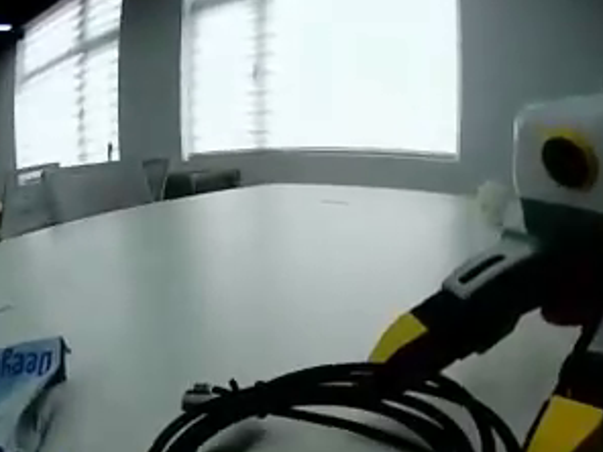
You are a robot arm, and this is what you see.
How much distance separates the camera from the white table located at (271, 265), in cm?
Approx. 46.7 centimeters
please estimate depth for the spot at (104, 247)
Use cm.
Approx. 63.7 centimeters
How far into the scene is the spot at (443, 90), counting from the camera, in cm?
Approx. 202.2 centimeters
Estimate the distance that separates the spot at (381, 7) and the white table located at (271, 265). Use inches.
Approx. 83.1 inches
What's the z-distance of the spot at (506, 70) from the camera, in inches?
Approx. 71.8 inches
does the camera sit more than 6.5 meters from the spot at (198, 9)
No
